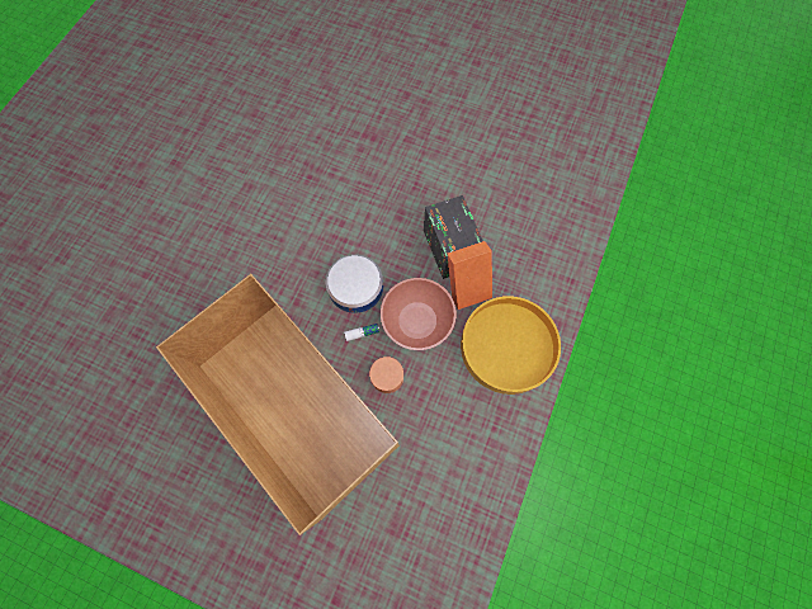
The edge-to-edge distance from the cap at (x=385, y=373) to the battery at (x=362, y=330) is 43 mm.
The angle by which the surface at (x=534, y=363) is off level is 0 degrees.
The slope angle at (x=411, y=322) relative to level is 0 degrees.
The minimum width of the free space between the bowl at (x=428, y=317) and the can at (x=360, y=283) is 14 mm.
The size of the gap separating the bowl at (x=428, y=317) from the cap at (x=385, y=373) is 20 mm.
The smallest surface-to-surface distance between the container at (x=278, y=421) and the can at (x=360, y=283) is 65 mm.
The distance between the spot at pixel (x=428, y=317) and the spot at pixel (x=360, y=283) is 113 mm.
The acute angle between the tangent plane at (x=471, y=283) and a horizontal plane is 64 degrees.
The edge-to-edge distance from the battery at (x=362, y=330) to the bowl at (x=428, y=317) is 15 mm.
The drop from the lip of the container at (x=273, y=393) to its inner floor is 123 mm.
